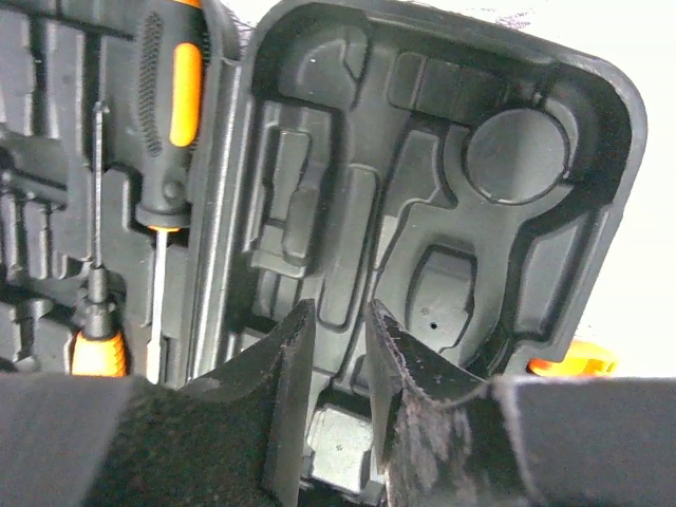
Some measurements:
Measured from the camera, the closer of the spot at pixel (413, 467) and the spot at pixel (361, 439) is the spot at pixel (413, 467).
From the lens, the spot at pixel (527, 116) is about 14.9 cm away.
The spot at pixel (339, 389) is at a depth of 21.2 cm.
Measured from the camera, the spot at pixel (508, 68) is 15.0 cm away.
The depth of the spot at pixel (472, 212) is 16.9 cm.
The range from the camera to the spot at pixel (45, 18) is 17.6 cm.
